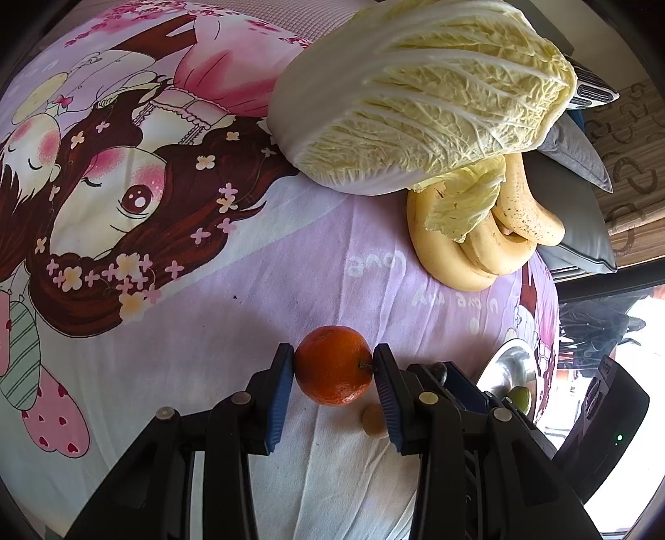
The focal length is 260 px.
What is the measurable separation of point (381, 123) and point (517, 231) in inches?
6.47

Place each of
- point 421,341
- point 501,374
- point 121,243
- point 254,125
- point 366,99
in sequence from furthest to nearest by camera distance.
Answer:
point 501,374 > point 421,341 > point 254,125 > point 121,243 > point 366,99

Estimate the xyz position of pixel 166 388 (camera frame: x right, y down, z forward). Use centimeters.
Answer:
(-9.2, 5.7, 11.1)

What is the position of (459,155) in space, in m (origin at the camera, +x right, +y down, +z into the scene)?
(0.057, -0.058, 0.093)

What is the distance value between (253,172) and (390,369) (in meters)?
0.14

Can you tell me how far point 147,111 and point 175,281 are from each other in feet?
0.43

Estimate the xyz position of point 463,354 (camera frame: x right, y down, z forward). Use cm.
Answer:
(13.0, 6.8, 22.1)

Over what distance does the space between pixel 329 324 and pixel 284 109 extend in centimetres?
13.3

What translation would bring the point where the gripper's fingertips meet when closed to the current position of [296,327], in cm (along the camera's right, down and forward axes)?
(-2.1, -1.0, 2.2)

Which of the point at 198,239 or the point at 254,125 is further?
the point at 254,125

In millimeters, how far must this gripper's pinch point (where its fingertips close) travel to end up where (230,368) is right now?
58

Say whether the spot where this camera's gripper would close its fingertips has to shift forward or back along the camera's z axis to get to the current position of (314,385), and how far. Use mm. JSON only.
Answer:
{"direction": "back", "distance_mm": 20}

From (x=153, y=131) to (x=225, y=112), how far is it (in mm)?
56

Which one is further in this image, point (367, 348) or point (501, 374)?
point (501, 374)

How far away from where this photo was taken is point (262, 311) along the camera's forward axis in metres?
0.14

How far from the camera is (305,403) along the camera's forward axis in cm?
14.7

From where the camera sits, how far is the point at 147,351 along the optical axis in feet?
0.36

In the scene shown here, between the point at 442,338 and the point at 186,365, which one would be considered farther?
the point at 442,338

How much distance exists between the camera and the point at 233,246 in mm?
141

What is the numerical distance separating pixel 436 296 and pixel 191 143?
23.2 cm

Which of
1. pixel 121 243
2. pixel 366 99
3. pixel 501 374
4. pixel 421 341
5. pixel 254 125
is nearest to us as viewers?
pixel 366 99

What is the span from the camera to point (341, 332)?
0.390ft

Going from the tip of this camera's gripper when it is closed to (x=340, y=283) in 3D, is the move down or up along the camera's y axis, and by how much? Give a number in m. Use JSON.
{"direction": "up", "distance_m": 0.036}

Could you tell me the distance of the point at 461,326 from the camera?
0.23m

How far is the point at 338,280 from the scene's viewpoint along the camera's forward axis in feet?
0.55

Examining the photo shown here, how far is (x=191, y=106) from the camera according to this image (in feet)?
0.43

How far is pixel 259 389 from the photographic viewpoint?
86mm
